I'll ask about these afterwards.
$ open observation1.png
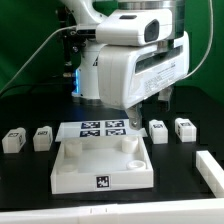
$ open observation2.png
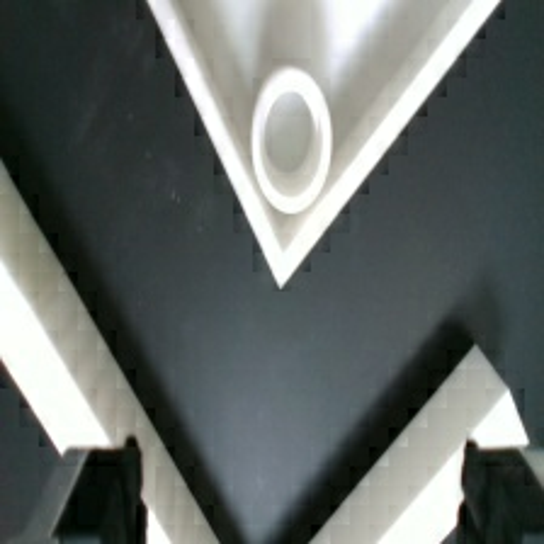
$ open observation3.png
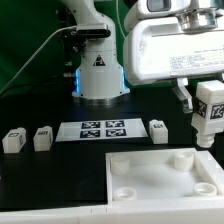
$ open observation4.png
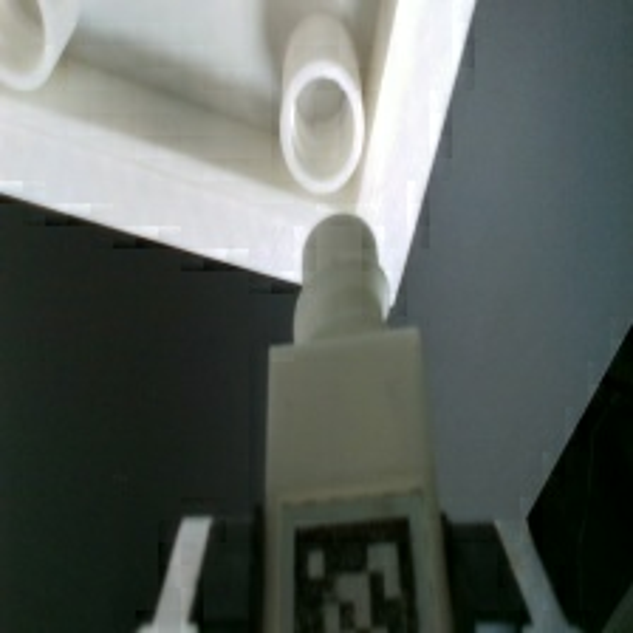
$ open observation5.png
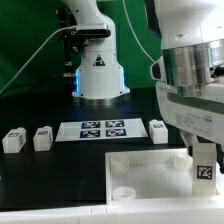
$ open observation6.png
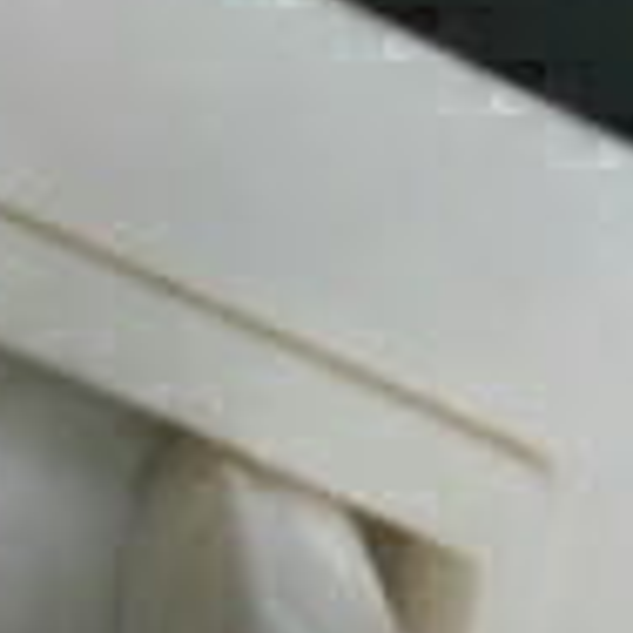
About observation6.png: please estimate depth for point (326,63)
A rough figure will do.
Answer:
Relative to the camera, point (326,63) sits at a depth of 105 millimetres.
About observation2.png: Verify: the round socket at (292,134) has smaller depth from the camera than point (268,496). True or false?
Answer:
True
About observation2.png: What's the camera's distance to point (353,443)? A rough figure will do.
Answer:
The estimated depth of point (353,443) from the camera is 202 millimetres.
